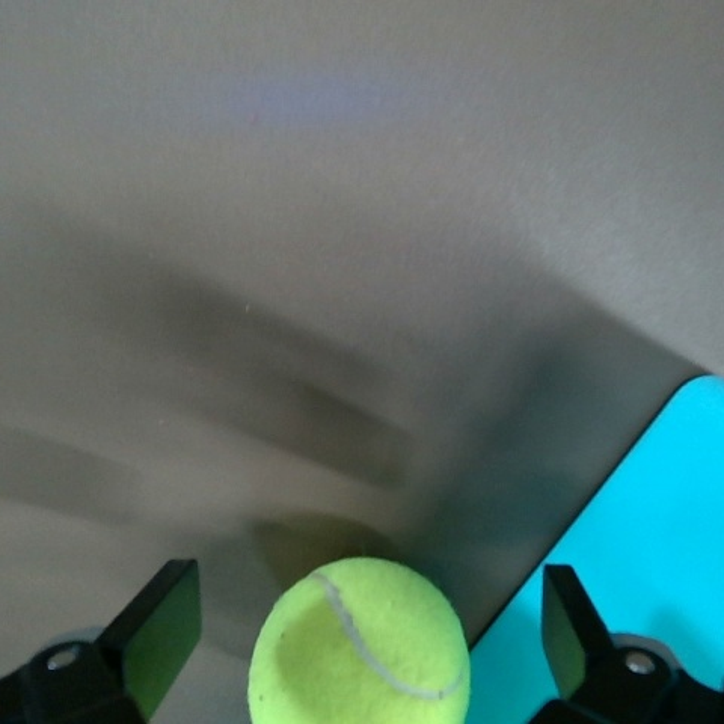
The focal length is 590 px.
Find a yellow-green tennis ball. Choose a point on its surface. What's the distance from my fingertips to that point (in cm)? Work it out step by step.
Where the fingertips would meet: pixel (375, 576), depth: about 16.4 cm
Yellow-green tennis ball: pixel (361, 644), depth: about 15.2 cm
Ahead = object depth - fingertip depth = 15.2 - 16.4 = -1.2 cm
Right of the fingertips: about -0.3 cm
Down from the fingertips: about 1.4 cm
Total distance = sqrt(ahead^2 + right^2 + down^2) = sqrt((-1.2)^2 + (-0.3)^2 + 1.4^2) = 1.9 cm
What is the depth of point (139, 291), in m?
0.15
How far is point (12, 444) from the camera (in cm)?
15.8
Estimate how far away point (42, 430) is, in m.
0.16
